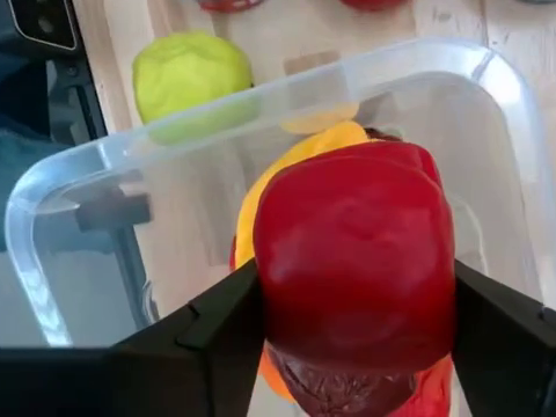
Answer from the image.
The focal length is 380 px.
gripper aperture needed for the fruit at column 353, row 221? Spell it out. four centimetres
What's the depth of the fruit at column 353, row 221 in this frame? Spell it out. eight centimetres
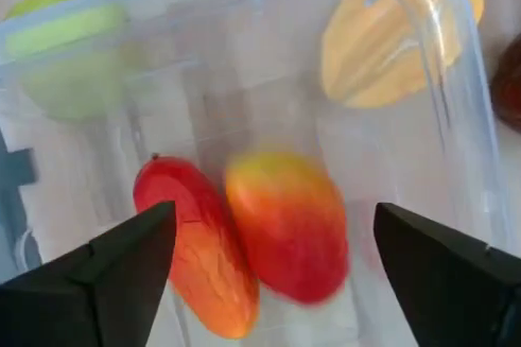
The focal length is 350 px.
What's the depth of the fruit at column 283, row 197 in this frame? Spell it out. eighteen centimetres
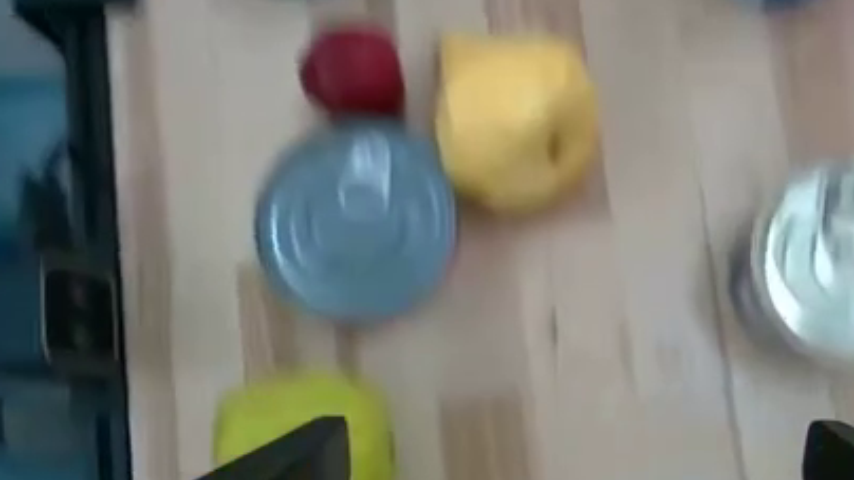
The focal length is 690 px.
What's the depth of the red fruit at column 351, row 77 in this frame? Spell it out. twenty-nine centimetres
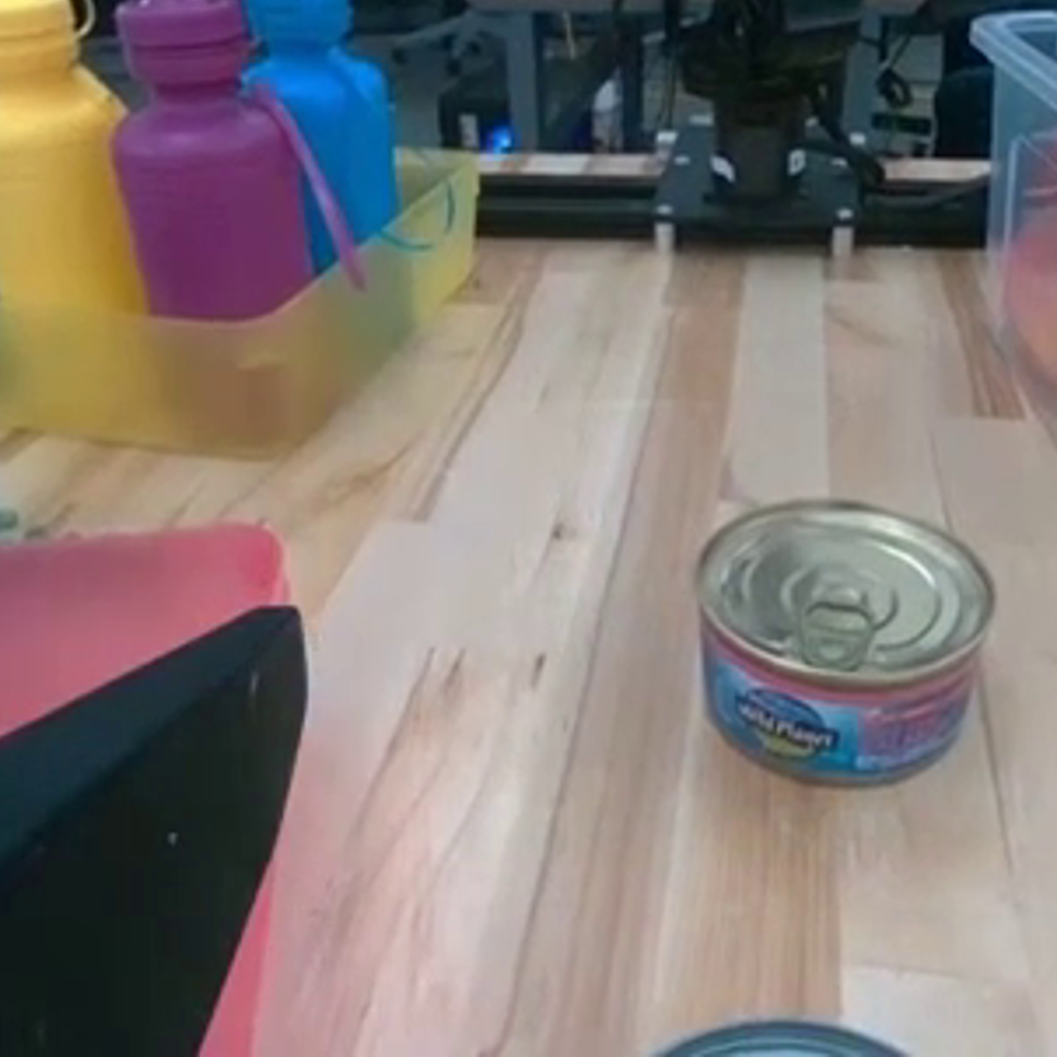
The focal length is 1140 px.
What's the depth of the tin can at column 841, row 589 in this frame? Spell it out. thirty-three centimetres
